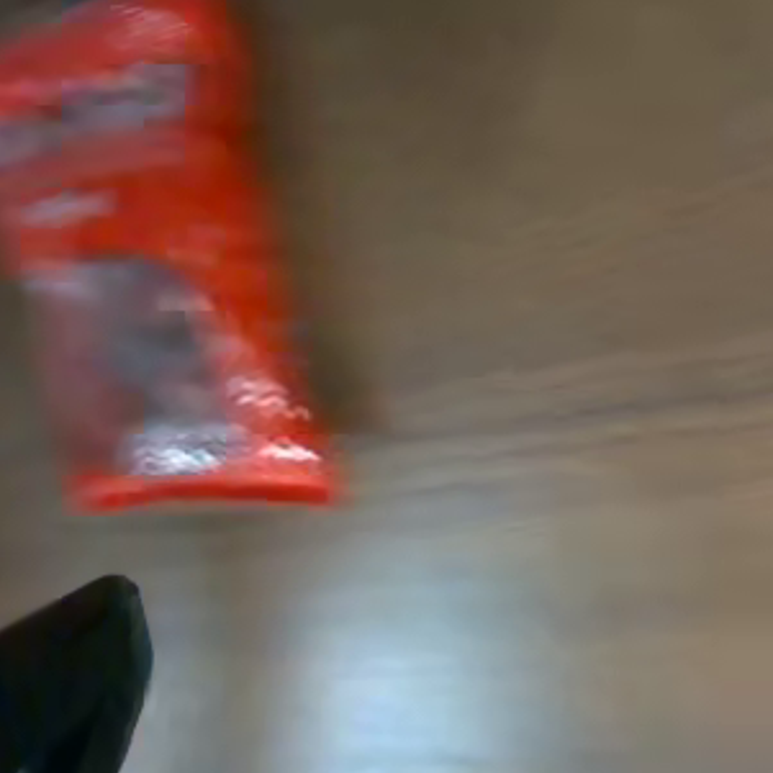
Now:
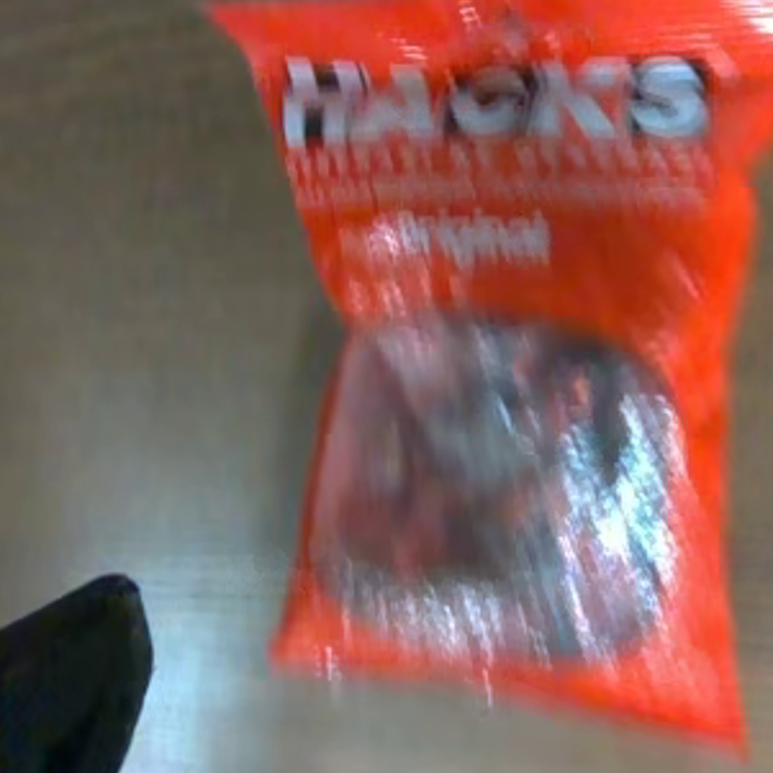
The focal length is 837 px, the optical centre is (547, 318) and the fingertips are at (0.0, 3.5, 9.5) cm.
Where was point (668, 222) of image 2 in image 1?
[174, 173]
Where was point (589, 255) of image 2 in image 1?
[140, 206]
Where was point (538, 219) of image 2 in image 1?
[105, 191]
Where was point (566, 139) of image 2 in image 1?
[101, 138]
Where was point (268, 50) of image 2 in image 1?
out of view
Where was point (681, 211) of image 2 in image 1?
[179, 165]
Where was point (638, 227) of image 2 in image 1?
[159, 181]
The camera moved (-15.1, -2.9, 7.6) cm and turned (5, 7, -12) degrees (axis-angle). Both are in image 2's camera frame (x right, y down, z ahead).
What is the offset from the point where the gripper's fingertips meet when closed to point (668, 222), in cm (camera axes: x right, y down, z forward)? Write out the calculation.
Match in image 1: (174, 173)
Lens distortion: small
Corrected for the turn = (174, 173) rotated by (-5, -7, 12) degrees = (85, 152)
Parallax in x = 85 - 668 = -583 px
Pixels from centre = 85 - 547 = -462 px
Depth = (focal length * move right - pixels from centre * move ahead) / parallax = (837 * (-15.1) - (-462) * 7.6) / (-583) = (-12638.7 - (-3511.2)) / (-583) = -9127.5 / (-583) = 15.7 cm
Right of the camera = (x - centre x) * depth / focal length = (668 - 547) * 15.7 / 837 = 2.3 cm
Down from the camera = (y - centre y) * depth / focal length = (222 - 318) * 15.7 / 837 = -1.8 cm
Offset = (right, down, depth) - fingertips = (2.3, -1.8, 15.7) - (0.0, 3.5, 9.5) = (2.3, -5.3, 6.2) cm
Between the fingers? no
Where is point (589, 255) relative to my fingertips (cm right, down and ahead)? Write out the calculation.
Match in image 1: (140, 206)
Lens distortion: small
Corrected for the turn = (140, 206) rotated by (-5, -7, 12) degrees = (39, 177)
Parallax in x = 39 - 589 = -550 px
Pixels from centre = 39 - 547 = -508 px
Depth = (focal length * move right - pixels from centre * move ahead) / parallax = (837 * (-15.1) - (-508) * 7.6) / (-550) = (-12638.7 - (-3860.8)) / (-550) = -8777.9 / (-550) = 16.0 cm
Right of the camera = (x - centre x) * depth / focal length = (589 - 547) * 16.0 / 837 = 0.8 cm
Down from the camera = (y - centre y) * depth / focal length = (255 - 318) * 16.0 / 837 = -1.2 cm
Offset = (right, down, depth) - fingertips = (0.8, -1.2, 16.0) - (0.0, 3.5, 9.5) = (0.8, -4.7, 6.5) cm
Between the fingers? no
